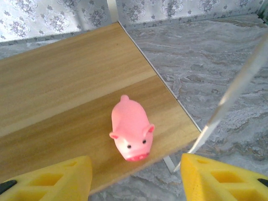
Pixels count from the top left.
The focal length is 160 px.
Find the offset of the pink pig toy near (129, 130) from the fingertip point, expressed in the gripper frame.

left: 0.2 inches / up: 0.1 inches / forward: 1.1 inches

